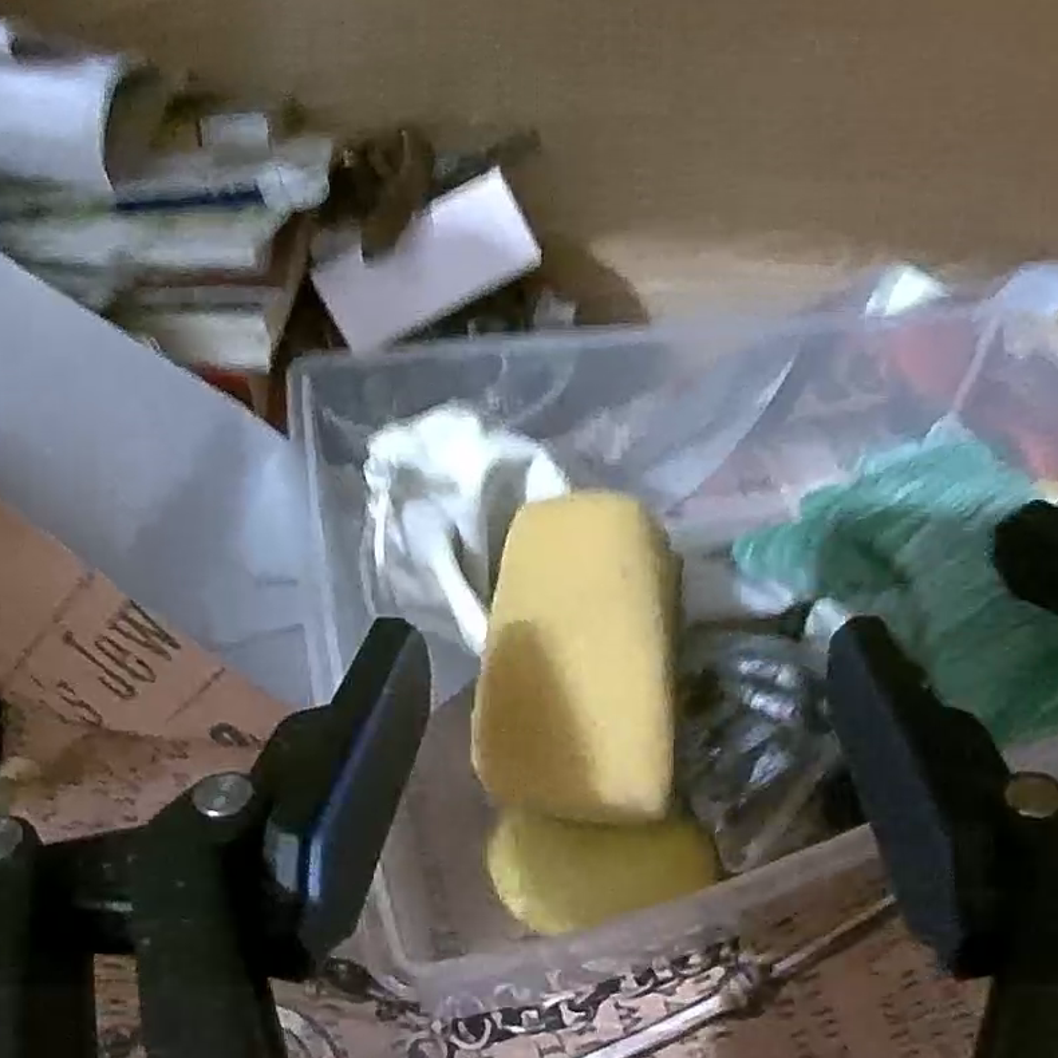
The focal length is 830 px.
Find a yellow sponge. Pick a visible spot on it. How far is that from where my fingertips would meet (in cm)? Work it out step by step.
Where the fingertips would meet: at (630, 642), depth: about 13.1 cm
Yellow sponge: at (575, 699), depth: about 13.6 cm
Ahead = object depth - fingertip depth = 13.6 - 13.1 = 0.5 cm
Right of the fingertips: about -0.9 cm
Down from the fingertips: about 1.2 cm
Straight-line distance = sqrt(ahead^2 + right^2 + down^2) = sqrt(0.5^2 + (-0.9)^2 + 1.2^2) = 1.6 cm
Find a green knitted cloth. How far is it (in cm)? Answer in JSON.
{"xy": [895, 543], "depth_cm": 18.2}
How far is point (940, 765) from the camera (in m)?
0.081
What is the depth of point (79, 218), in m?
0.175
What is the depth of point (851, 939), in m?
0.176
